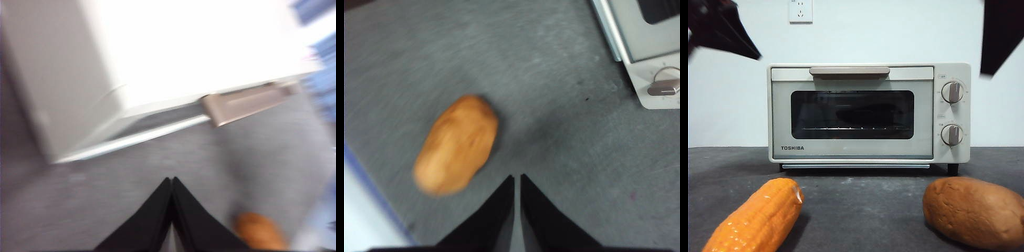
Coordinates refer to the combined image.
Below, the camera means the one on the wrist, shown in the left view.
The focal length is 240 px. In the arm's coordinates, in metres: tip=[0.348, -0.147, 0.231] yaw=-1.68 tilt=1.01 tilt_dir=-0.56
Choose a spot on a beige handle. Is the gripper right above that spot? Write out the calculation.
Beige handle: at (247, 102)
Going straight down, the gripper lands at: (70, 226)
Error right in the image ≈ 0.089 m
Error up in the image ≈ 0.091 m
Image right, in the arm's axes = (cos(yaw), sin(yaw)) = (cos(-1.68), sin(-1.68)) = (-0.109, -0.994)
Image up, in the arm's axes = (-sin(yaw), cos(yaw)) = (0.994, -0.109)
Move = error right · image right + error up · image up = 0.089 · (-0.109, -0.994) + 0.091 · (0.994, -0.109) = (0.081, -0.098) m
Goal = tip + move = (0.348, -0.147) + (0.081, -0.098) = (0.429, -0.245) m
Length of the move = √(0.081² + (-0.098)²) = 0.127 m
Lined up (within 0.02 m)? 0.127 ≥ 0.02, so no
